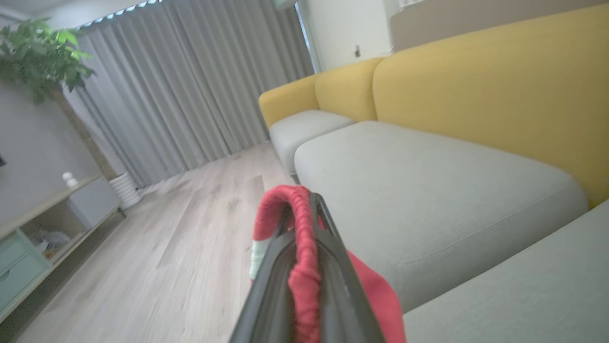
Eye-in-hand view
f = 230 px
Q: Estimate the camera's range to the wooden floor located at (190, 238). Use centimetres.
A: 153.6 centimetres
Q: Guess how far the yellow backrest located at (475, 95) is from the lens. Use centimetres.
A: 77.3 centimetres
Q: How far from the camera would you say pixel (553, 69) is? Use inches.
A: 21.2 inches
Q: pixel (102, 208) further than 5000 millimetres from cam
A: no
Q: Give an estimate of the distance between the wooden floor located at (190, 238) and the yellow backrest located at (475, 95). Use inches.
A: 66.3 inches
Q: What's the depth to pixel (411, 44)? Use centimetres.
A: 139.8 centimetres
